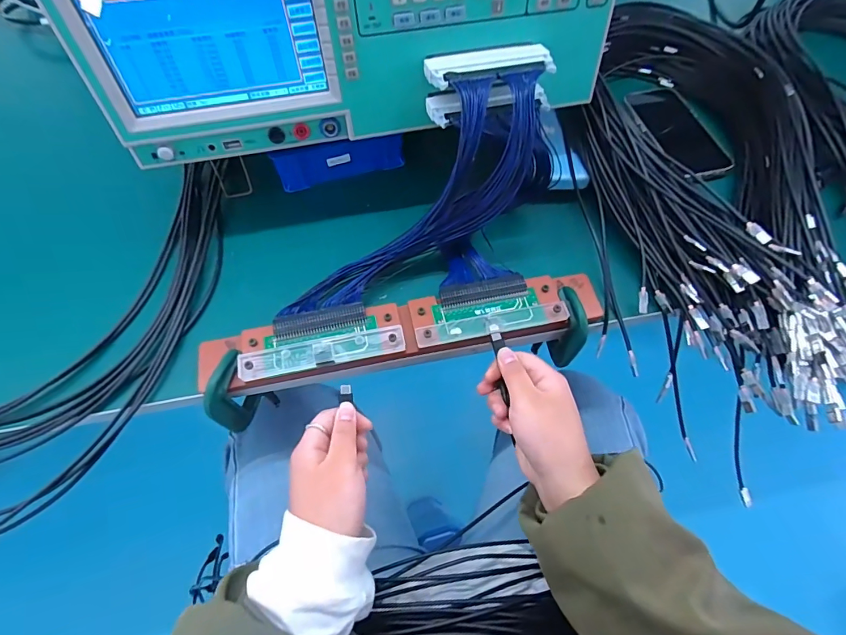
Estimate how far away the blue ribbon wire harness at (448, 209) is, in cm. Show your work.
Opposite edges: (274, 326), (540, 65)
Real size ≈ 31.9 cm
Apparent size = √((540 − 274)² + (326 − 65)²) = 373 px
Focal length ≈ 420 px
Distance from the camera = focal length × real size / apparent size = 420 × 31.9 / 373 = 35.9 cm
